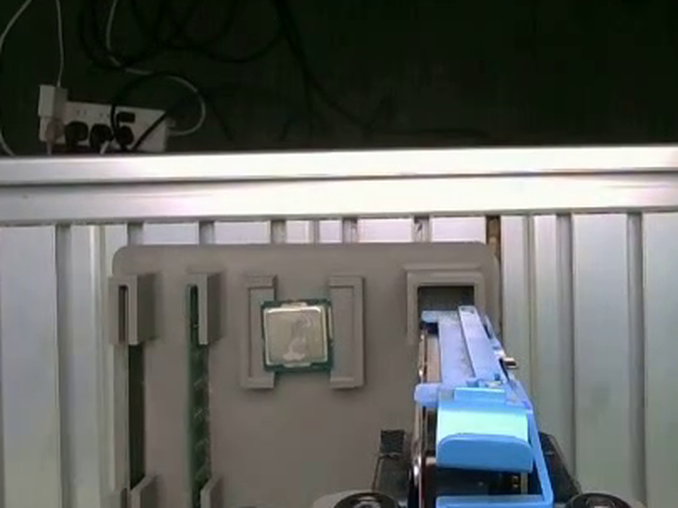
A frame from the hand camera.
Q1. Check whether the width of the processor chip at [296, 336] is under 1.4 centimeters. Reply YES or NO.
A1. NO

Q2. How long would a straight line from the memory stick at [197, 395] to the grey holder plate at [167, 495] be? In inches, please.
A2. 2.5 inches

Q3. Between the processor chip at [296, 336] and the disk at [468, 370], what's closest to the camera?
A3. the disk

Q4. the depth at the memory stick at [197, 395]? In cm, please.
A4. 34.1 centimeters

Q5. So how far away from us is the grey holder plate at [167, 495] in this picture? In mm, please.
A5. 355 millimeters

